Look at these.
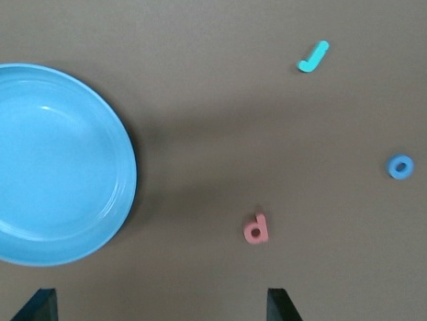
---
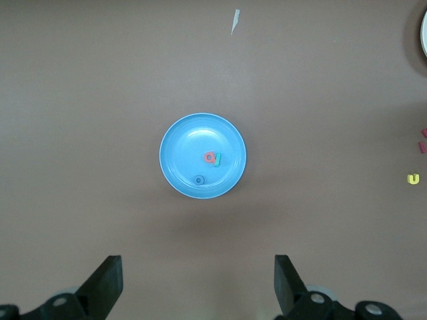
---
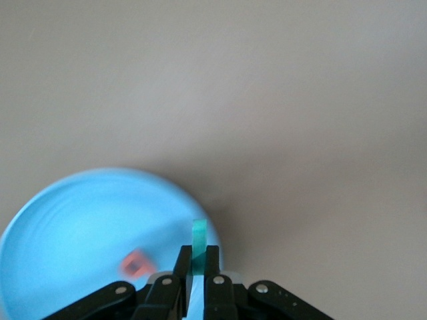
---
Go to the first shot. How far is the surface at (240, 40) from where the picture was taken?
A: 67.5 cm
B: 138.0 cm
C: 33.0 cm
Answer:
C
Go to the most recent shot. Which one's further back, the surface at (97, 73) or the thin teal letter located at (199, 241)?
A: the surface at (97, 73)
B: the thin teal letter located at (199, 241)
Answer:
A
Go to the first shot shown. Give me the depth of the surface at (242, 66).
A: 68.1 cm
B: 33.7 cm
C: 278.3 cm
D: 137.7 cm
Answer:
B
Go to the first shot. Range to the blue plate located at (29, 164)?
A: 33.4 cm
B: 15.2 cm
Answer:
A
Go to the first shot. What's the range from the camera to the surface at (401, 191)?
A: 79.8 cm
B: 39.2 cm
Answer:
B
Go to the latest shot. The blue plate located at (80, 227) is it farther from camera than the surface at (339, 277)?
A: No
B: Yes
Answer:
A
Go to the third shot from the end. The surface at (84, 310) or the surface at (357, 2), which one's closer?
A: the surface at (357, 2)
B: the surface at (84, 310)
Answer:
A
